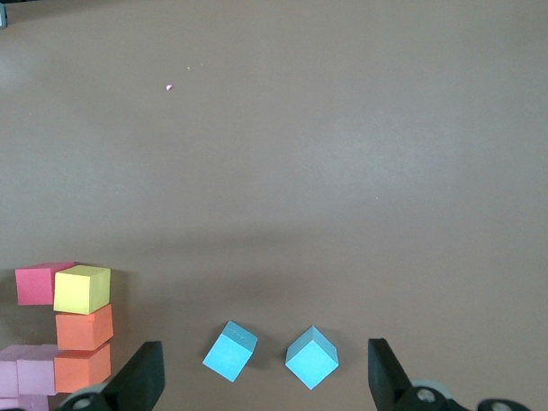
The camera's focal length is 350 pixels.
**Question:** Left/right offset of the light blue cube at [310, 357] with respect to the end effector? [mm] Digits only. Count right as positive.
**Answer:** +47

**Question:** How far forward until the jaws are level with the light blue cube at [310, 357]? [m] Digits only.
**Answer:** 0.359

